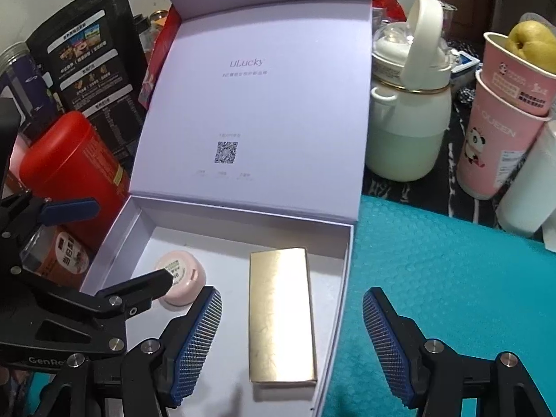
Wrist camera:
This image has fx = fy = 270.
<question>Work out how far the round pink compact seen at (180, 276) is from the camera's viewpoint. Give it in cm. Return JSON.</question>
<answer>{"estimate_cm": 22.3}</answer>
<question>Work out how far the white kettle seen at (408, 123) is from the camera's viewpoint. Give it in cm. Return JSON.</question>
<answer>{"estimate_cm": 21.7}</answer>
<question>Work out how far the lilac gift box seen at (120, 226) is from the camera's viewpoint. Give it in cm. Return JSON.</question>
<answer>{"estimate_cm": 23.6}</answer>
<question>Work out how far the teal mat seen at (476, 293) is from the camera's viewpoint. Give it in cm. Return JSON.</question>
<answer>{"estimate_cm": 19.7}</answer>
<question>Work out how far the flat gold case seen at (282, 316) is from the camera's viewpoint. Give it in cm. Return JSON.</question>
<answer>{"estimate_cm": 17.9}</answer>
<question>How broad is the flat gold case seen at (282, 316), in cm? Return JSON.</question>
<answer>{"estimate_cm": 4.5}</answer>
